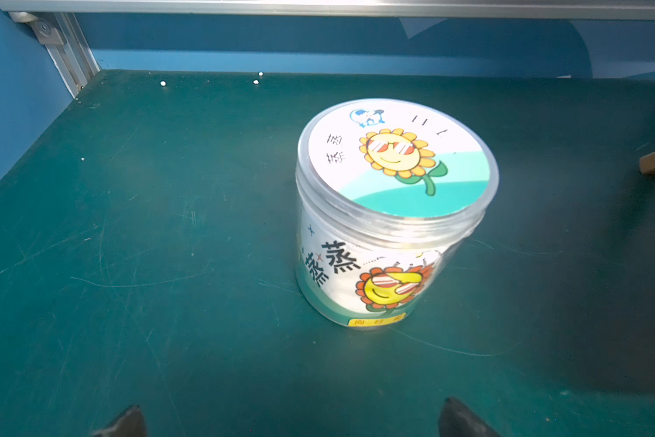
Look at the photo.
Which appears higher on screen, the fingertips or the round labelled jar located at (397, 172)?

the round labelled jar located at (397, 172)

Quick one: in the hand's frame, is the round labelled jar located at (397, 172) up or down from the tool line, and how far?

59 millimetres up

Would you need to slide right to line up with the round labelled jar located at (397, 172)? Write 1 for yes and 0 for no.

1

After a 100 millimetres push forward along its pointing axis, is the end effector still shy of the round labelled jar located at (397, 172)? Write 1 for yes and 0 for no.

0

